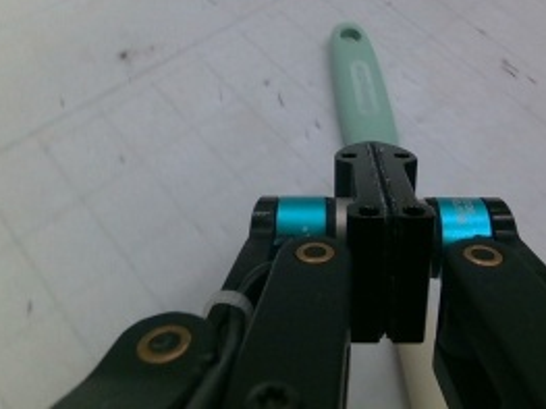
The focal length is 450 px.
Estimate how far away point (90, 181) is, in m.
0.138
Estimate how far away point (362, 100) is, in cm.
15.9
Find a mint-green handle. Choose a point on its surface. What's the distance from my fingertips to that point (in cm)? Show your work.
Where the fingertips would meet: pixel (366, 189), depth ~ 11.4 cm
Mint-green handle: pixel (366, 117), depth ~ 15.6 cm
Forward = object depth - fingertip depth = 15.6 - 11.4 = 4.2 cm
Right of the fingertips ~ 0.4 cm
Down from the fingertips ~ -2.2 cm
Distance = sqrt(forward**2 + right**2 + down**2) = sqrt(4.2**2 + 0.4**2 + (-2.2)**2) = 4.8 cm
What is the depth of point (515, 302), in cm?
5.9
